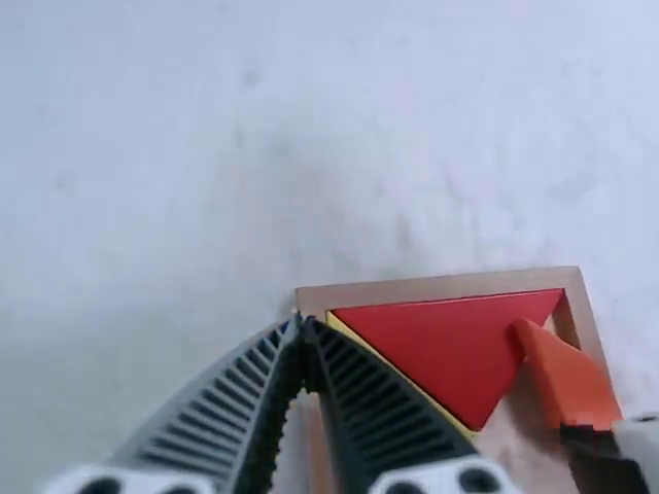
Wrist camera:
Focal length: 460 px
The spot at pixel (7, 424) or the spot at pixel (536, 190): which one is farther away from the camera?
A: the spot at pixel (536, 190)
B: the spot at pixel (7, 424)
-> A: the spot at pixel (536, 190)
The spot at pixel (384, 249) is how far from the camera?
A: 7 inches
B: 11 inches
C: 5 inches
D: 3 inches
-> A: 7 inches
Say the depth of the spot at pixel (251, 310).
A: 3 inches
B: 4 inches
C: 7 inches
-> C: 7 inches
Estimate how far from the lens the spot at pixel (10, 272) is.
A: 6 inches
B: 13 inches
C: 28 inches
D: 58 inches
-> A: 6 inches
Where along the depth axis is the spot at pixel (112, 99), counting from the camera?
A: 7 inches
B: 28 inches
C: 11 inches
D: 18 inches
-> A: 7 inches
